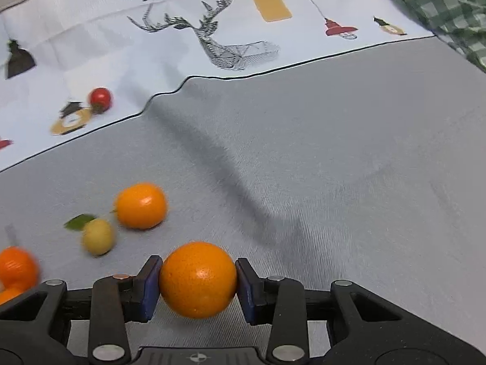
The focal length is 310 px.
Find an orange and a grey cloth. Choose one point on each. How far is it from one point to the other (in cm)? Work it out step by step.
Orange: pixel (197, 278), depth ≈ 11.5 cm
Grey cloth: pixel (202, 139), depth ≈ 27.6 cm
Offset in the image plane ≈ 8.2 cm
Depth offset = 27.6 − 11.5 = 16.1 cm
Straight-line distance = √(offset in the image plane² + depth offset²) = √(8.2² + 16.1²) = 18.1 cm
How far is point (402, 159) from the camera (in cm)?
24.2
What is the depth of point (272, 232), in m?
0.208
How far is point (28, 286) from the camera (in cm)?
19.9
